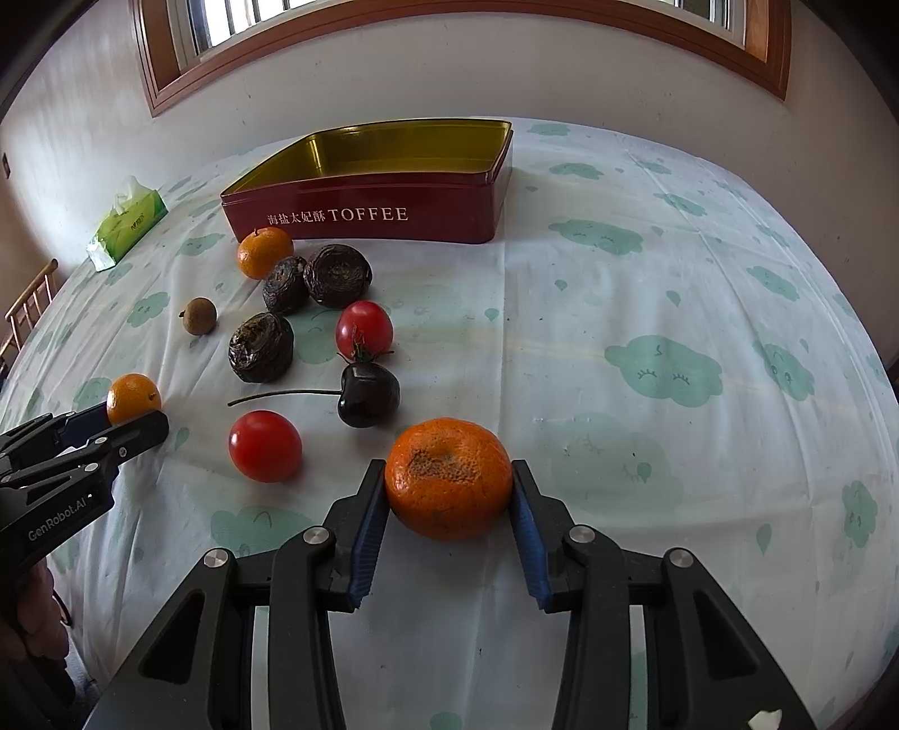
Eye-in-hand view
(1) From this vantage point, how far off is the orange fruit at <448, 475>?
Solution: ~9.6 centimetres
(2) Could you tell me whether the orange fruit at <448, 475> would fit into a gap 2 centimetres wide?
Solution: No
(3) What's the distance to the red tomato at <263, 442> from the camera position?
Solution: ~11.5 centimetres
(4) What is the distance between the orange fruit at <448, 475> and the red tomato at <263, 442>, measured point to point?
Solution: ~7.1 centimetres
